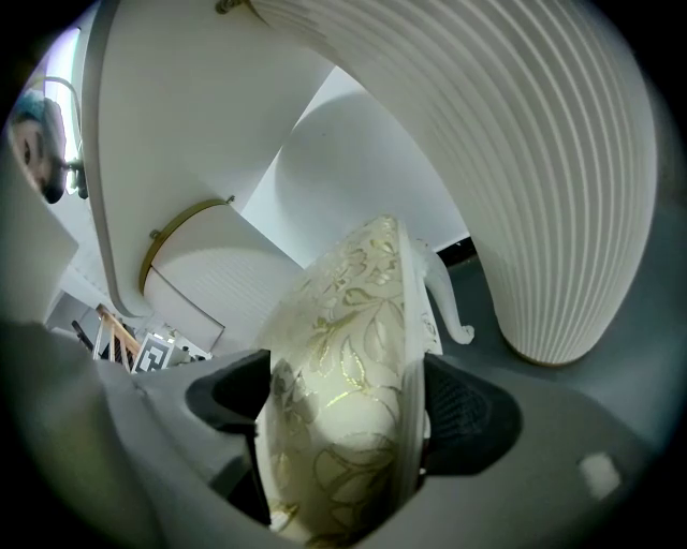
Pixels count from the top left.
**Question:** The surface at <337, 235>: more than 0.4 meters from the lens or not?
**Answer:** Yep

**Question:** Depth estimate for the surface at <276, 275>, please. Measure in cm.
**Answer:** 40.2 centimeters

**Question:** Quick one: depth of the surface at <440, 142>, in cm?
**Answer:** 11.7 centimeters

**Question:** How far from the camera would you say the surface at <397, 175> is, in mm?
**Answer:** 445 millimeters

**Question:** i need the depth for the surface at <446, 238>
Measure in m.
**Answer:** 0.531 meters

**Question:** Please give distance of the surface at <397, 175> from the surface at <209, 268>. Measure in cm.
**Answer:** 56.7 centimeters

